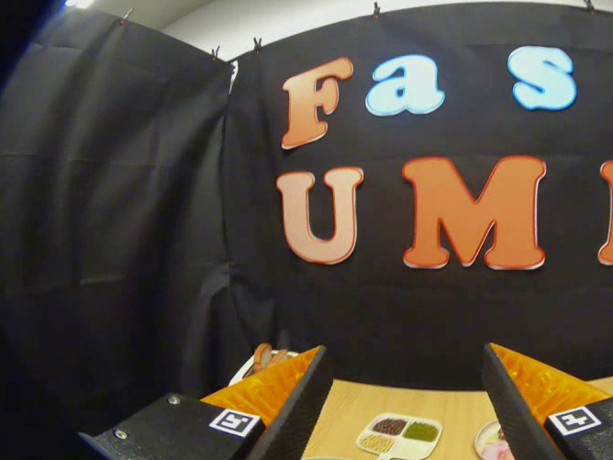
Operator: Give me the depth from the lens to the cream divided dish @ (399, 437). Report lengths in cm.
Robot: Maybe 46.0 cm.
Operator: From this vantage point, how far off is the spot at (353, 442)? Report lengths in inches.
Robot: It's roughly 19.1 in from the lens.
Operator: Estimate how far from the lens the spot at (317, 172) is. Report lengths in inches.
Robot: Roughly 35.6 in.
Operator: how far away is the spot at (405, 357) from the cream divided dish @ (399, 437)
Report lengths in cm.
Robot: It comes to 35.4 cm.
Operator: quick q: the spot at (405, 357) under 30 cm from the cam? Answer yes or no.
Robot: No
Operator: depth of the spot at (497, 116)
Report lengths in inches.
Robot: I'd say 22.9 in.
